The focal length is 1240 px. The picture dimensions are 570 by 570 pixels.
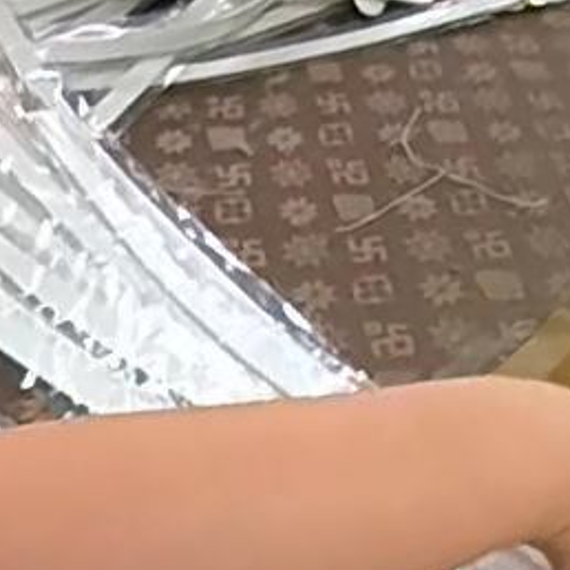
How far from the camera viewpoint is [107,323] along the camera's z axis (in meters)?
0.576

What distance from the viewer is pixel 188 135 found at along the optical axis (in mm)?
712

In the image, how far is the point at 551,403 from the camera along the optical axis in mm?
348

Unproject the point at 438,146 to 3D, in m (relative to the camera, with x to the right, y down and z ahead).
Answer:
(0.088, -0.079, 0.709)

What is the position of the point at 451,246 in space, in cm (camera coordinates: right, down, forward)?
(8.6, -2.0, 64.2)

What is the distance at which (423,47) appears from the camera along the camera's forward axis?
2.599 ft

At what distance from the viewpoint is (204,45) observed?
0.754m

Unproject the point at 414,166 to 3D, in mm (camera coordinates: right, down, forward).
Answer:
(72, -66, 692)

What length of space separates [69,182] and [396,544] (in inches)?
13.85

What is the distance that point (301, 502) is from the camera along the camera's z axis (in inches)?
13.13

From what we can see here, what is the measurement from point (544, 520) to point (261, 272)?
30.1cm

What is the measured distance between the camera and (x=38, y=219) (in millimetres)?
616

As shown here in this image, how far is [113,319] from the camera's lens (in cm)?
57.7

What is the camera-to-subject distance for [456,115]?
735 mm

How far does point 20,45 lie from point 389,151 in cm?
21.8

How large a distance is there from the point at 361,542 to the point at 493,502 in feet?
0.124
